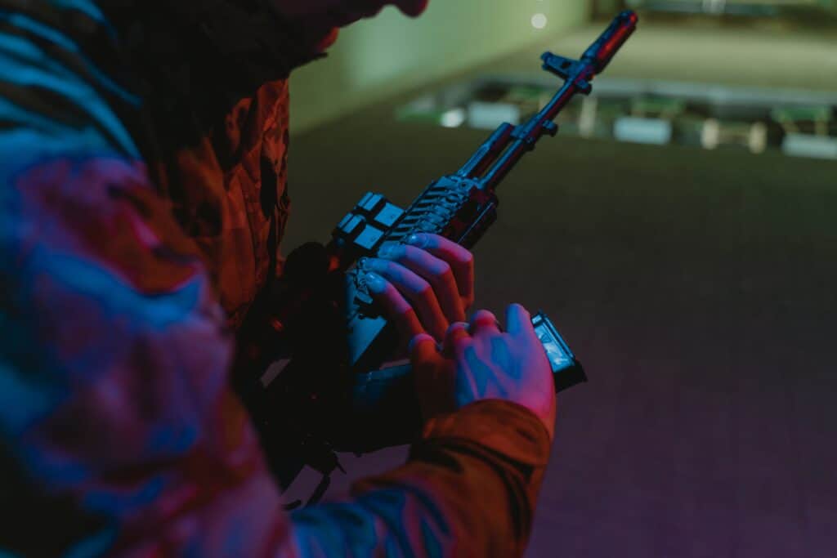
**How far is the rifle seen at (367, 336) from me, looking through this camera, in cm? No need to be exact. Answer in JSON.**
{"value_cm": 107}

